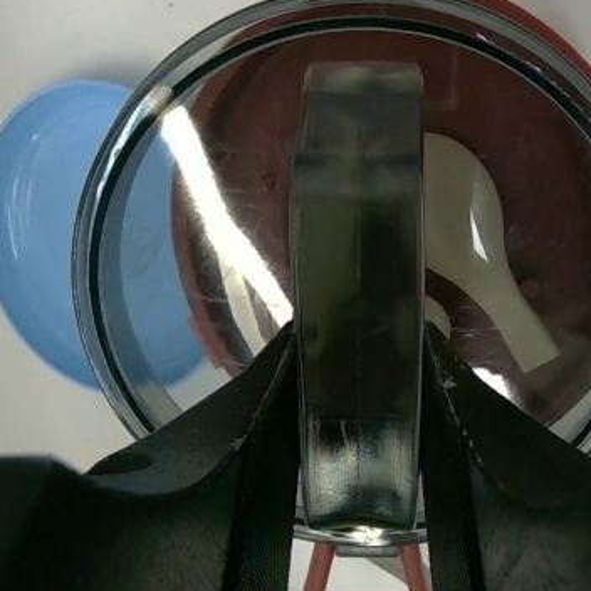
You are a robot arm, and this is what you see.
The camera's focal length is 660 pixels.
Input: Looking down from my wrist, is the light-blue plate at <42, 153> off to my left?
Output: Yes.
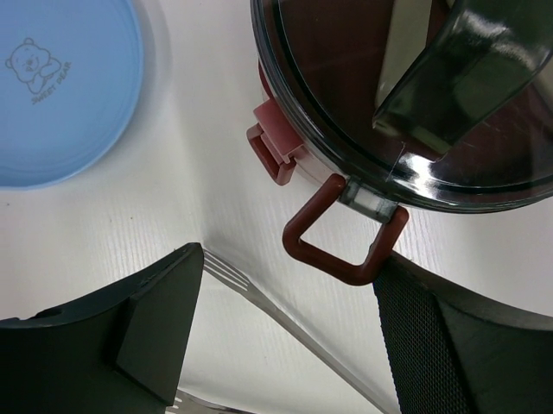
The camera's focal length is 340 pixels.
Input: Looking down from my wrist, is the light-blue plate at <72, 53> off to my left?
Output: Yes.
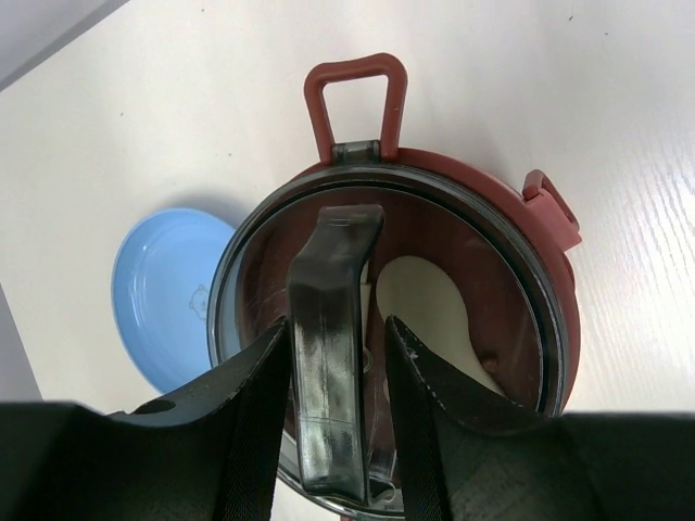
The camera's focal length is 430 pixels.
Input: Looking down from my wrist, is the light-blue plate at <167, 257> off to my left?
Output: Yes.
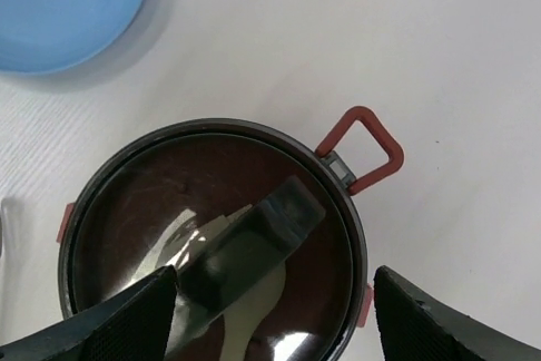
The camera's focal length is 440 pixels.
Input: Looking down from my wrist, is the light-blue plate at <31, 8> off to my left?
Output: Yes.
